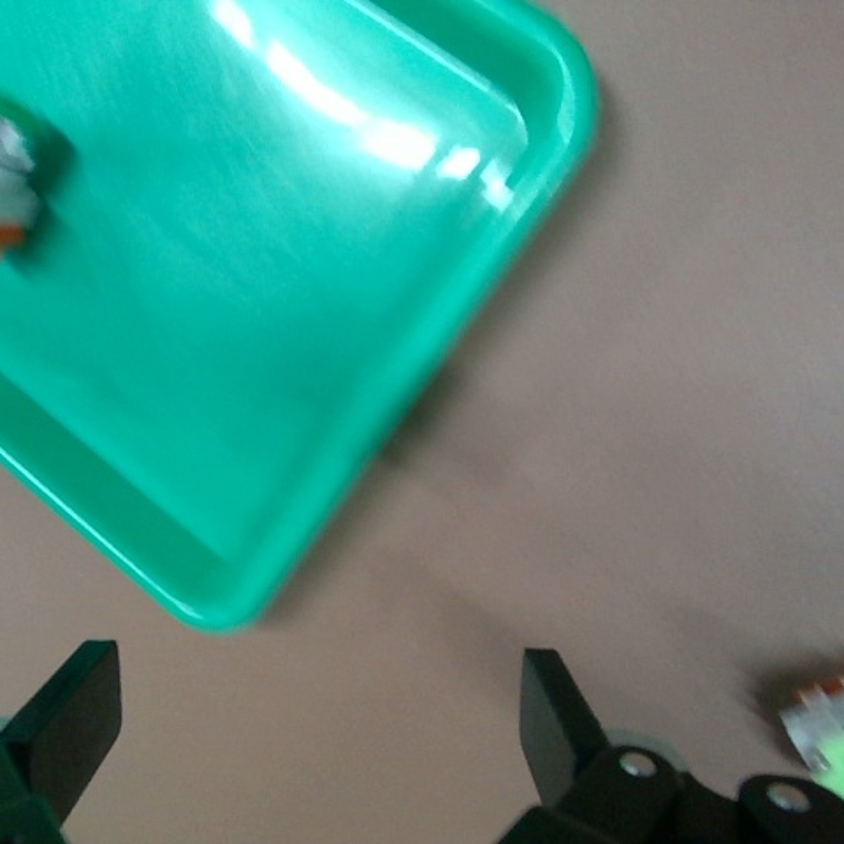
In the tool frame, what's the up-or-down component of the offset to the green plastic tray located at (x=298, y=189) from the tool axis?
0.143m up in the tool frame.

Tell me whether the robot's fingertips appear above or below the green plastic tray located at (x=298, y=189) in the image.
In the image, the robot's fingertips are below the green plastic tray located at (x=298, y=189).

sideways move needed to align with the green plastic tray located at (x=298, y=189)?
Should be 0.014m left.

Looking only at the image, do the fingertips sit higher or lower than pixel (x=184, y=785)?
In the image, the fingertips appear higher than pixel (x=184, y=785).

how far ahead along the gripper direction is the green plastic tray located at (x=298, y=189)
0.100m forward.

